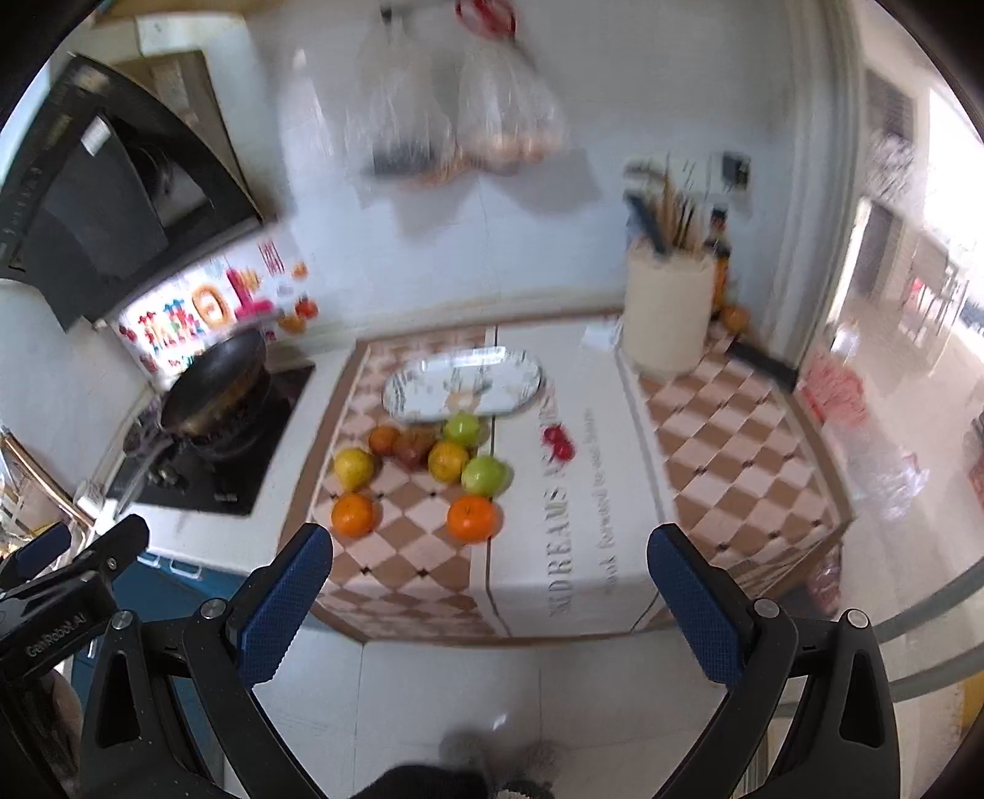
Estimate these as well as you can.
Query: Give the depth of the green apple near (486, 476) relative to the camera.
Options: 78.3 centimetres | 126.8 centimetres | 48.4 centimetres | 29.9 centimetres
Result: 48.4 centimetres
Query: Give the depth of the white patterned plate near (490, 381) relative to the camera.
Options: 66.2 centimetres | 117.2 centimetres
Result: 66.2 centimetres
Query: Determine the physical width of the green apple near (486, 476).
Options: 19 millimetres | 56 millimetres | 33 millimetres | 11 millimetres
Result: 56 millimetres
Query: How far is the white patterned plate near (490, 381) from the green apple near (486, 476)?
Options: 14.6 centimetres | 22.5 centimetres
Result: 22.5 centimetres
